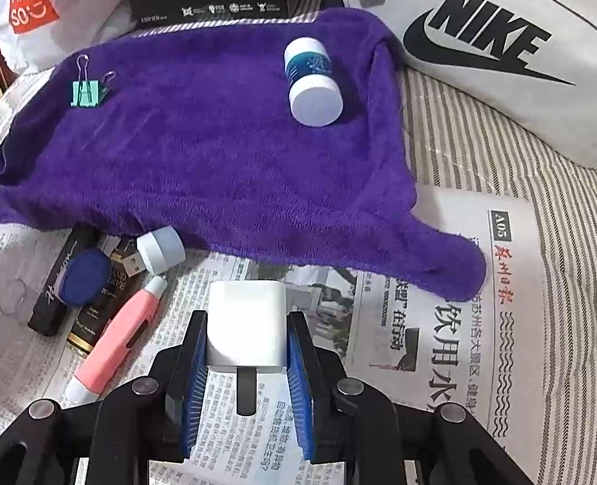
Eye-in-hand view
Operator: i need the depth for the pink pen
Robot: 155 millimetres.
Operator: Locate a bottle with one point.
Robot: (x=311, y=85)
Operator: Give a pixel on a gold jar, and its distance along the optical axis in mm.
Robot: I can't find the gold jar in this picture.
Operator: Is pixel (x=263, y=460) out past 330 millimetres from the camera?
Robot: No.
Operator: Is there a Nike bag in view?
Robot: Yes.
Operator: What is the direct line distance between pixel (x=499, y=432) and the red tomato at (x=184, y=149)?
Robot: No red tomato in view, so I can't say.
Operator: Work out how far pixel (x=235, y=108) is from the clip at (x=87, y=90).
Robot: 161 millimetres.
